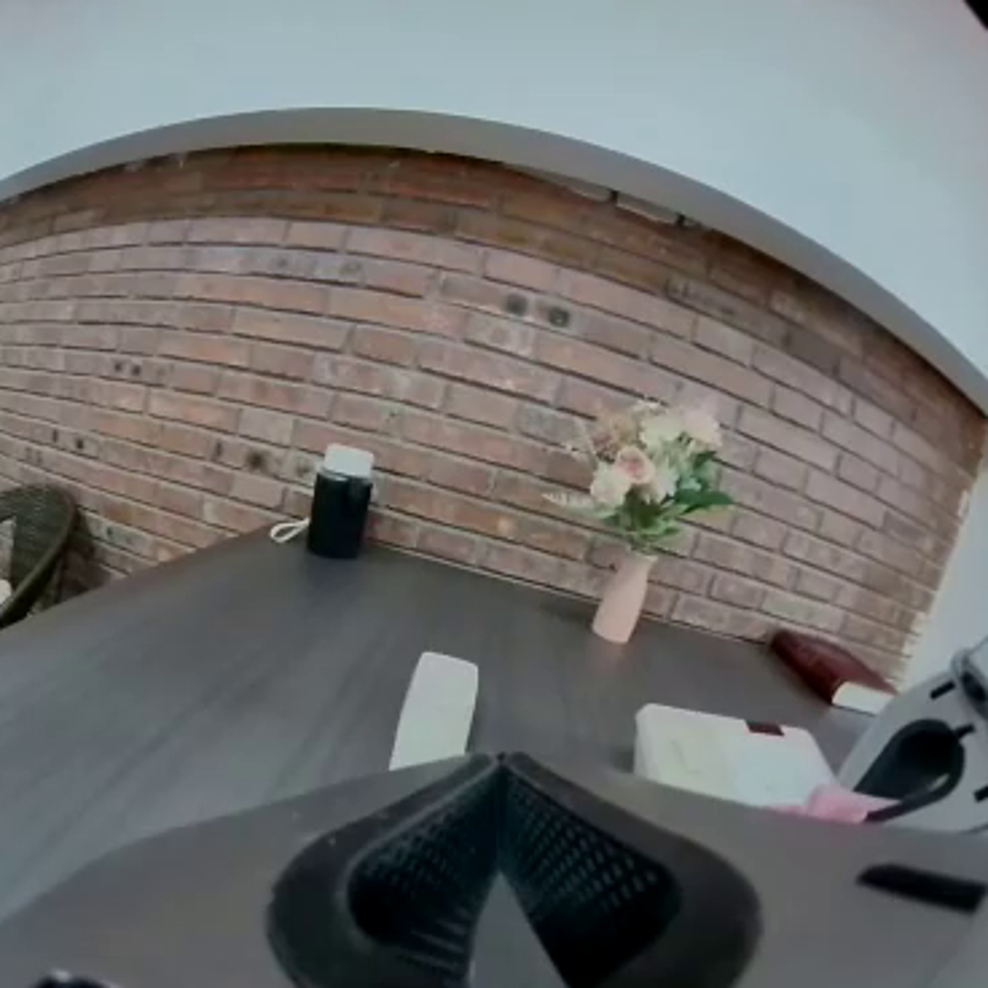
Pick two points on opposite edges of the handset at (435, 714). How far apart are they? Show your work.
Real span ≈ 4.7 cm
Edge pixels: (403, 708), (471, 722)
Span in pixels = sqrt((471 - 403)^2 + (722 - 708)^2) = 69 px
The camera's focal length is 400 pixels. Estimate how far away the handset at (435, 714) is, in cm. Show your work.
Depth = focal length * real span / span in pixels = 400 * 4.7 / 69 = 27.2 cm
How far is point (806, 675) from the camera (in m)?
0.571
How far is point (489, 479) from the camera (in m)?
0.658
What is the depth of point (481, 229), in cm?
56.3
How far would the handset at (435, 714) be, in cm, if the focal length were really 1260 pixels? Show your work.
Depth = focal length * real span / span in pixels = 1260 * 4.7 / 69 = 85.8 cm
